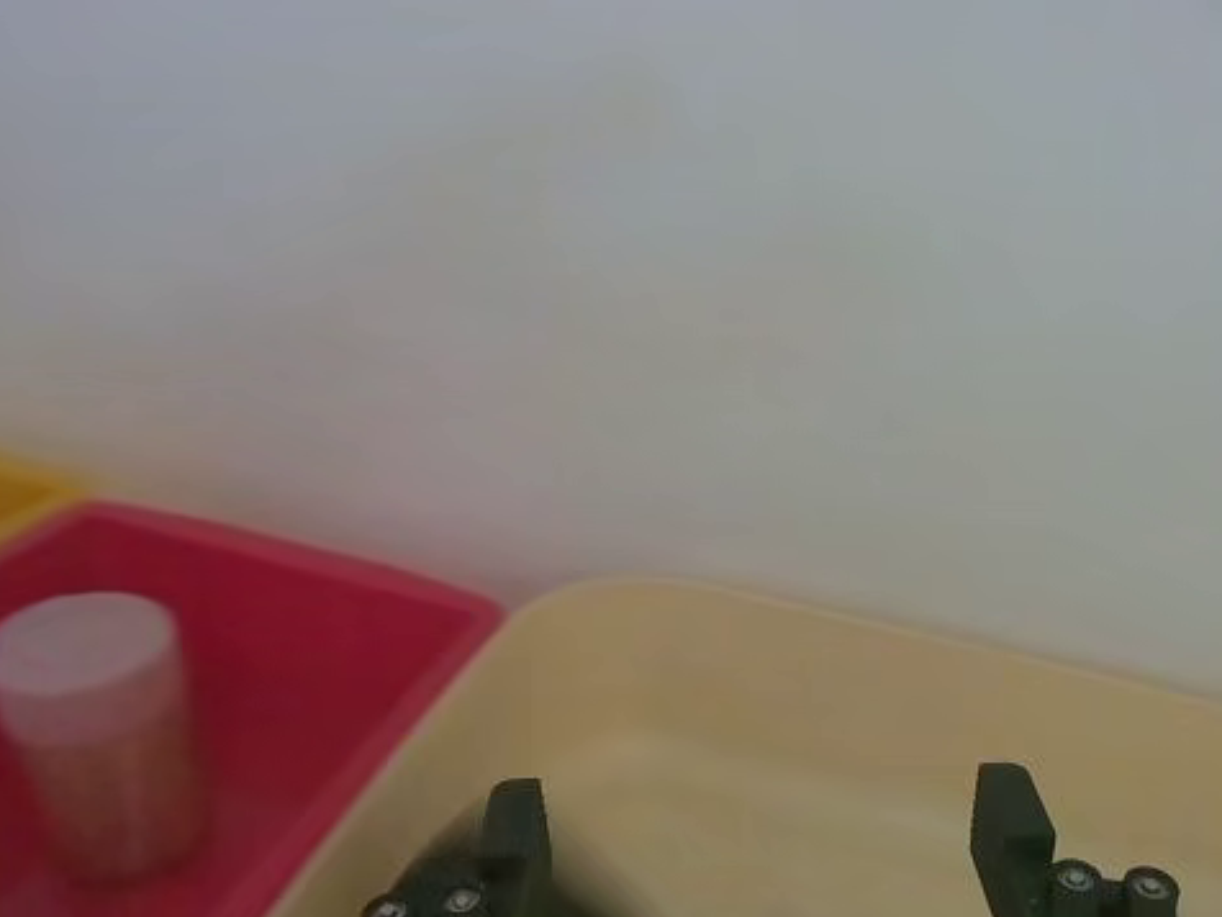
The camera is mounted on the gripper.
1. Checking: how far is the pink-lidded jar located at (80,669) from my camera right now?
28.1 cm
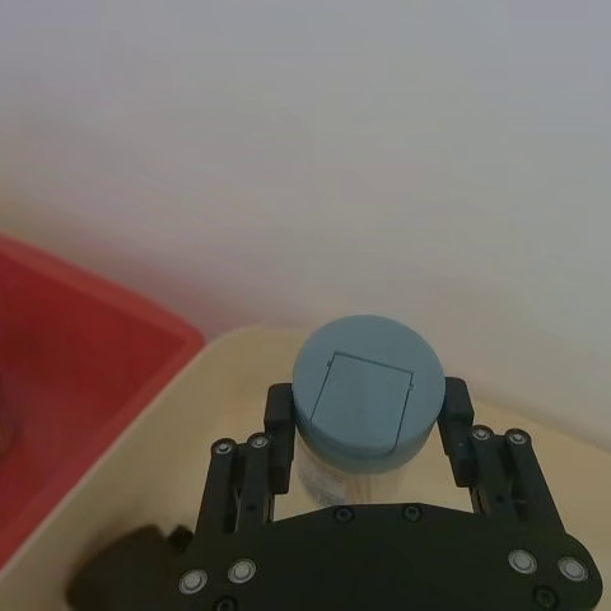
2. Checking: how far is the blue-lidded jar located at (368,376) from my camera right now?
16.0 cm
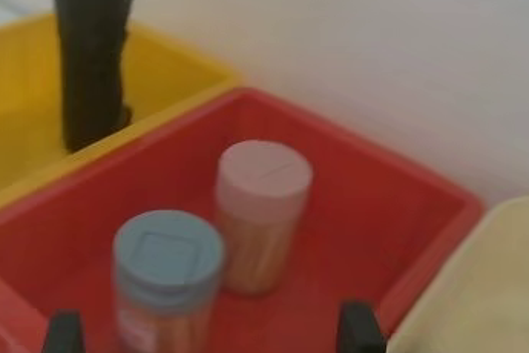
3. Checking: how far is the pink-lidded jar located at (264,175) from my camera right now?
31.7 cm
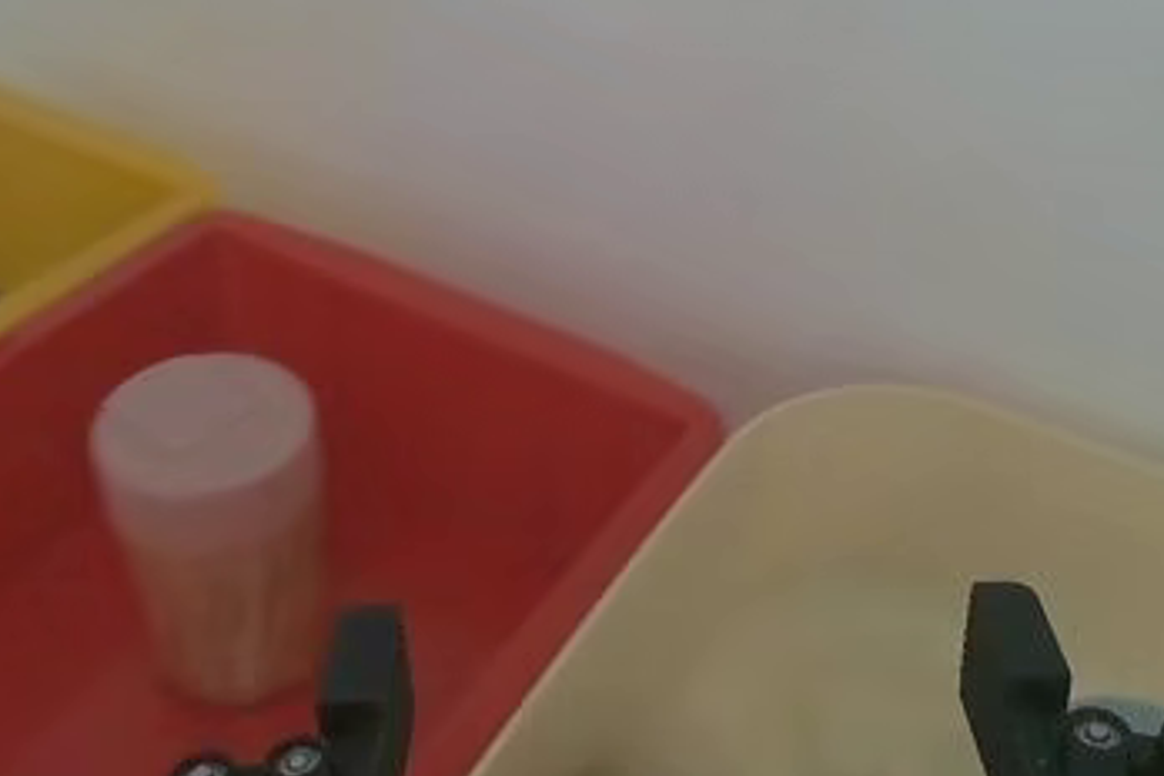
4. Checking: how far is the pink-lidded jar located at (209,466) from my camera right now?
29.1 cm
